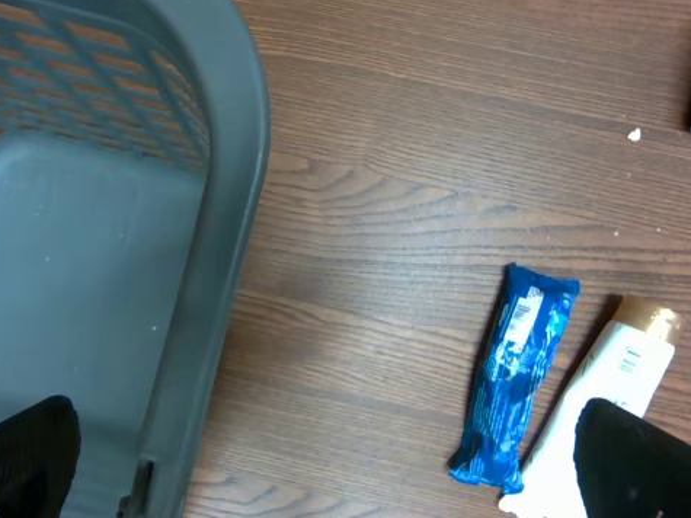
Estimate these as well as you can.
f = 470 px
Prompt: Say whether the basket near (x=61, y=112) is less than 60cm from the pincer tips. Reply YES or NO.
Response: YES

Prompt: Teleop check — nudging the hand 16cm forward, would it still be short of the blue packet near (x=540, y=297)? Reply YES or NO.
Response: YES

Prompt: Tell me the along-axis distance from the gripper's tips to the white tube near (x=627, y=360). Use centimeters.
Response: 22.8cm

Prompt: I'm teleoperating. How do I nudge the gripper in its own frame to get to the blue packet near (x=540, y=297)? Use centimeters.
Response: right: 18.0cm / down: 12.7cm / forward: 26.2cm

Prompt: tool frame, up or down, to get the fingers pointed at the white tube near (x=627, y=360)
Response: down

